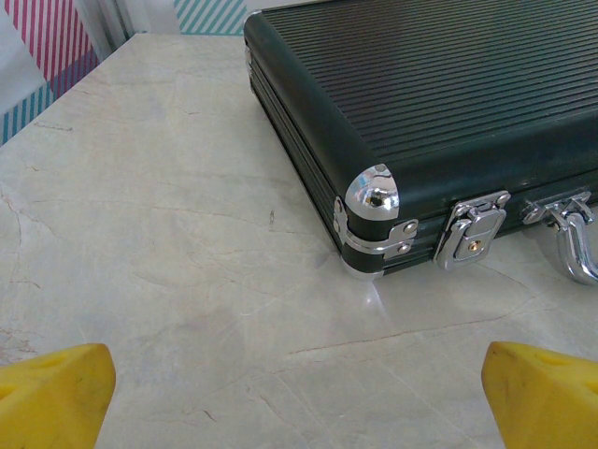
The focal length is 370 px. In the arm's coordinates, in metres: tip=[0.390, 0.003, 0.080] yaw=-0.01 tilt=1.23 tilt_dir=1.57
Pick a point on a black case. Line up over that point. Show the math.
Black case: at (409, 109)
Where the gripper would land: (299, 436)
Offset right in the picture ≈ 0.052 m
Offset up in the picture ≈ 0.114 m
Picture right, in the arm's axes = (cos(yaw), sin(yaw)) = (cos(-0.01), sin(-0.01)) = (1.000, -0.010)
Picture up, in the arm's axes = (-sin(yaw), cos(yaw)) = (0.010, 1.000)
Move = offset right * picture right + offset up * picture up = 0.052 * (1.000, -0.010) + 0.114 * (0.010, 1.000) = (0.053, 0.113) m
Target = tip + move = (0.390, 0.003) + (0.053, 0.113) = (0.443, 0.116) m
Length of the move = sqrt(0.053^2 + 0.113^2) = 0.125 m
Already lined up (within 0.02 m)? 0.125 >= 0.02, so no
